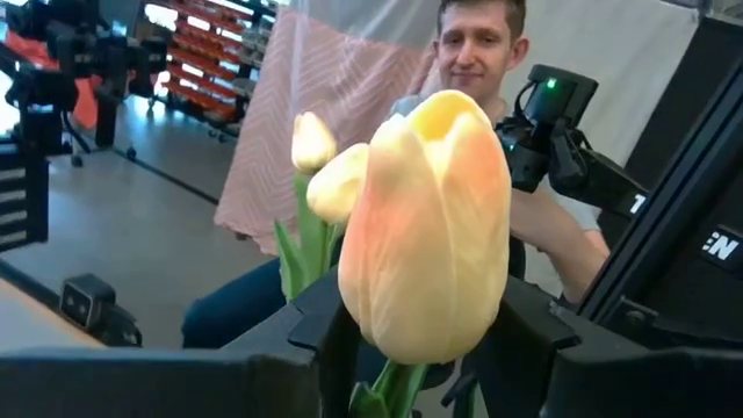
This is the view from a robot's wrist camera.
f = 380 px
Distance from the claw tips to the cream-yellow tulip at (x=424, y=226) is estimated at 43 mm.
